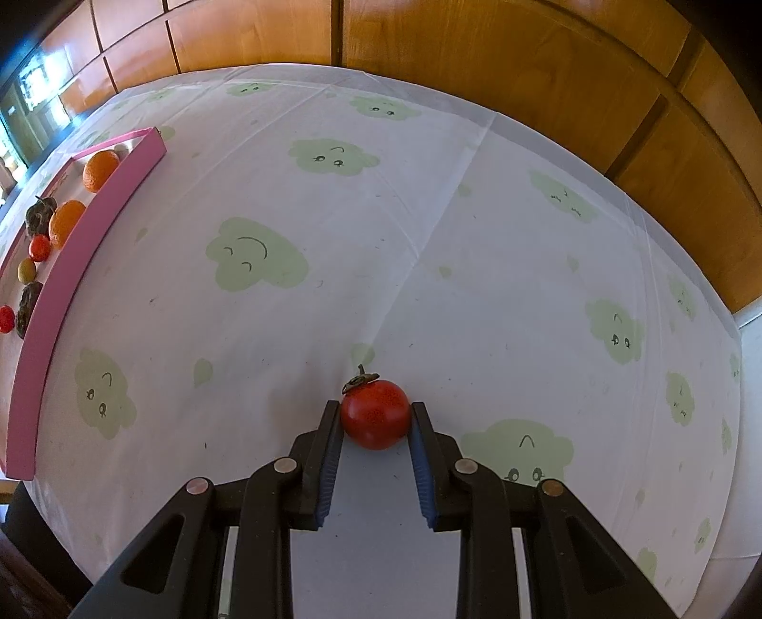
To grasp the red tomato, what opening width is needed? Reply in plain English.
Best guess: 2.9 centimeters.
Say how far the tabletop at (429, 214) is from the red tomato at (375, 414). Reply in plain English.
About 12.2 centimeters, straight-line.
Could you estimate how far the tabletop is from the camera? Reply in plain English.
16.4 centimeters, roughly.
